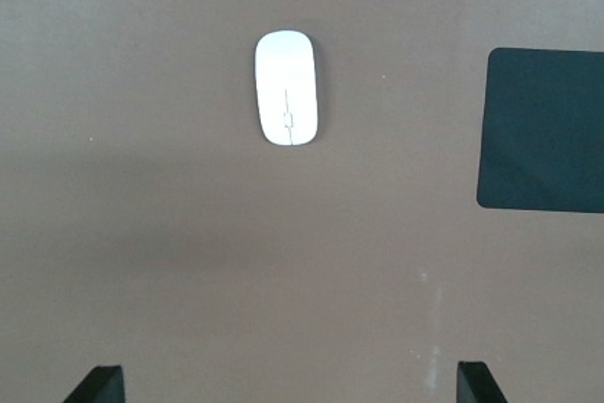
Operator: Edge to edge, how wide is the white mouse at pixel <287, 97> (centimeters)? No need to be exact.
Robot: Approximately 6 cm
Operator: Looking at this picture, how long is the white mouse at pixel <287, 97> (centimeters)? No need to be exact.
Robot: Approximately 11 cm
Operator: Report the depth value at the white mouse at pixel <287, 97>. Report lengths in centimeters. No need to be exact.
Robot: Approximately 56 cm
